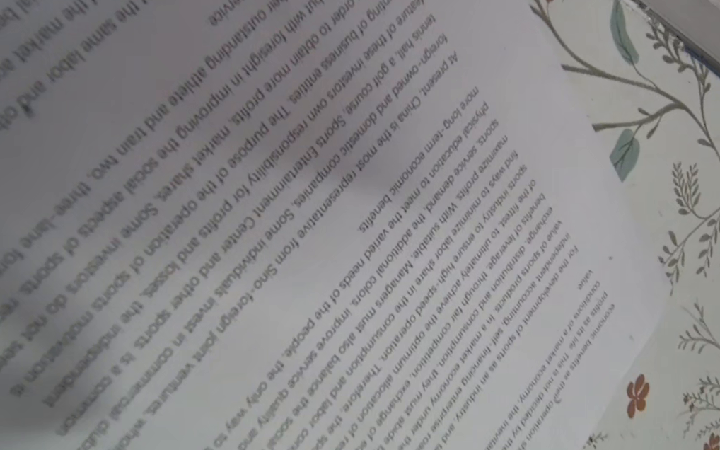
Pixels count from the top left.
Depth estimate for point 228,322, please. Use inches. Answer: The camera is separated from point 228,322 by 4.8 inches.
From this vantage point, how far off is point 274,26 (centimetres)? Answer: Looking through the camera, point 274,26 is about 12.2 centimetres away.
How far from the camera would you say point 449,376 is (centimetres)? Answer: Point 449,376 appears at a camera distance of 15.9 centimetres.
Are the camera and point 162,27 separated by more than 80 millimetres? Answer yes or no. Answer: yes
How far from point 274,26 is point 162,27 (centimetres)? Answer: The distance from point 162,27 to point 274,26 is 2.7 centimetres.
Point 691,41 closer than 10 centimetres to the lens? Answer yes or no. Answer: no
